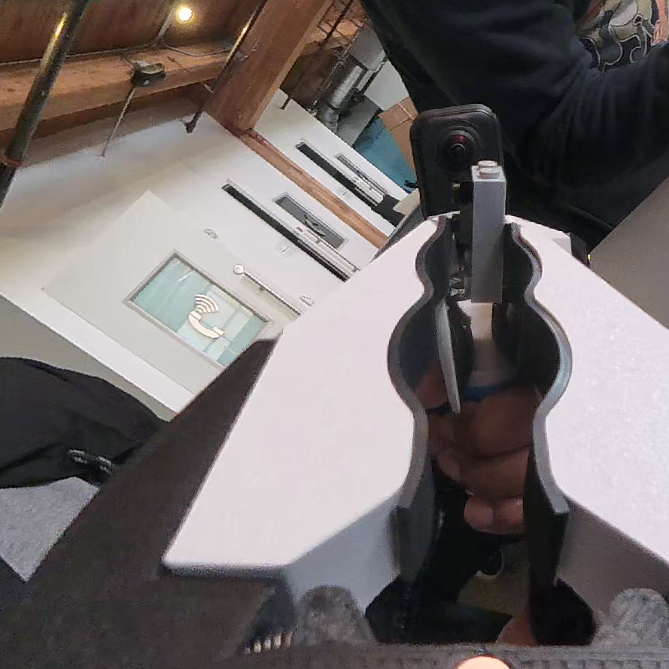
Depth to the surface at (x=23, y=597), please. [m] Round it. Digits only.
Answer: 0.07
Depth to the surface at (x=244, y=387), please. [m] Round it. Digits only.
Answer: 0.09
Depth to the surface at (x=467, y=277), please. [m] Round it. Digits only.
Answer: 0.15
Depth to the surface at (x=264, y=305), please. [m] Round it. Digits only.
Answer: 5.03
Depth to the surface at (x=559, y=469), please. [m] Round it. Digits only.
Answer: 0.07
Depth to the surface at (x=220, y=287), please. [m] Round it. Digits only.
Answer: 4.97
